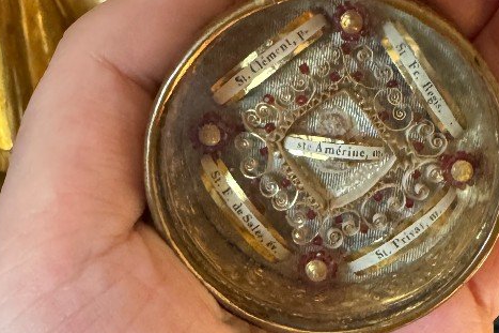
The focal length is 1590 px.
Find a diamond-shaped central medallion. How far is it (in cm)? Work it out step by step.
Location: (338, 152)
Edges: (324, 101), (351, 202)
Apparent size = √((351 - 324)² + (202 - 101)²) = 105 px
Real size ≈ 1.9 cm
Distance = focal length · real size / apparent size = 1590 · 1.9 / 105 = 28.8 cm
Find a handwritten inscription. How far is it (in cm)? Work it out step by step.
Location: (419, 76)
Edges: (385, 24), (458, 135)
Apparent size = √((458 - 385)² + (135 - 24)²) = 133 px
Real size ≈ 2.3 cm
Distance = focal length · real size / apparent size = 1590 · 2.3 / 133 = 27.5 cm
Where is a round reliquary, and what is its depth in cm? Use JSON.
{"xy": [330, 160], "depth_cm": 28.4}
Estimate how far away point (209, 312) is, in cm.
27.2
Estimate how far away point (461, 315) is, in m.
0.297
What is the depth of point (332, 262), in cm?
28.7
